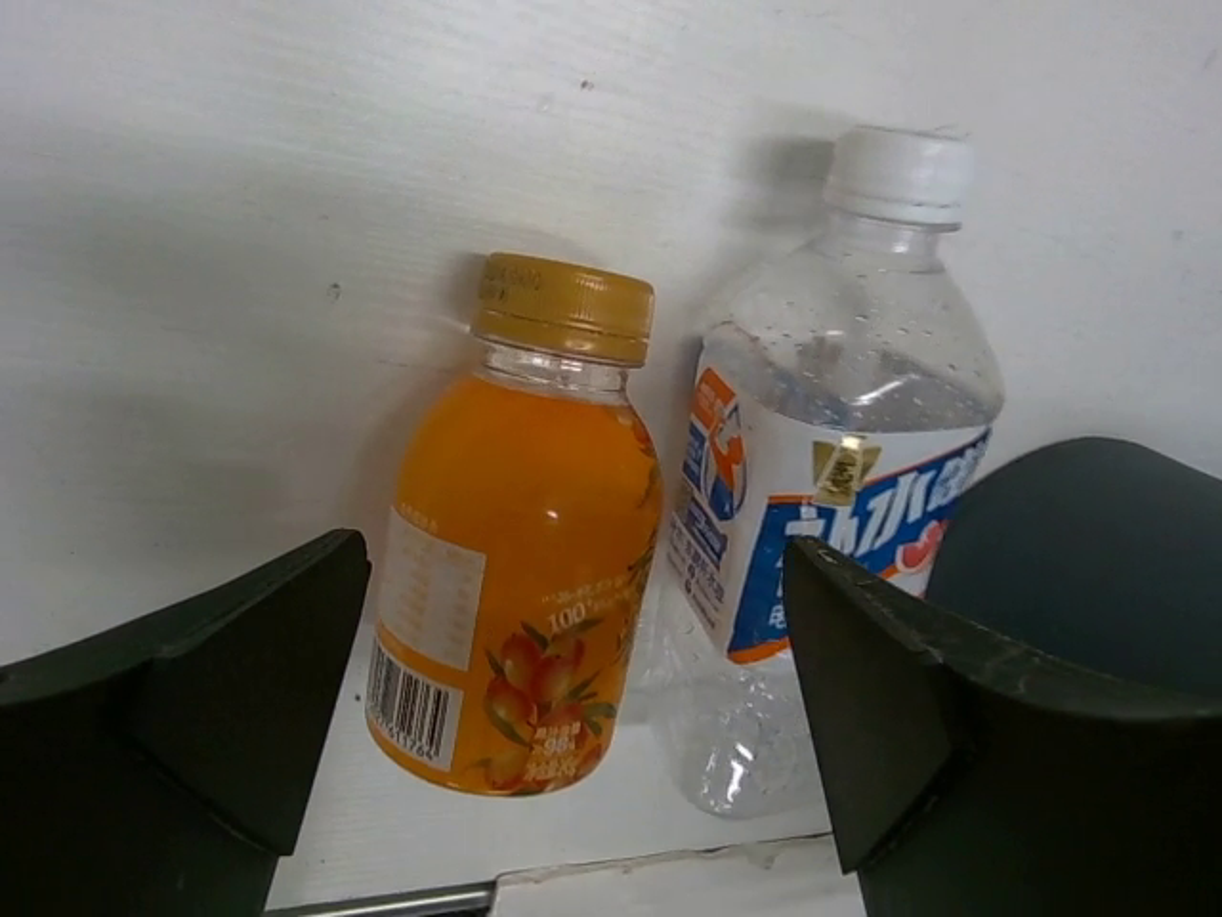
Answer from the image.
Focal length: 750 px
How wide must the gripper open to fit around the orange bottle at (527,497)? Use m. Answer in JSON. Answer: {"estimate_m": 0.058}
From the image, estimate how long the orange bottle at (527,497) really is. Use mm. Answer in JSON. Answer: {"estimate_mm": 114}
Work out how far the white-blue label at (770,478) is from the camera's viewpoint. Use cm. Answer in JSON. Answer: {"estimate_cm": 17.2}
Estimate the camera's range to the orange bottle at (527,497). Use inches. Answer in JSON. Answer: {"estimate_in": 5.9}
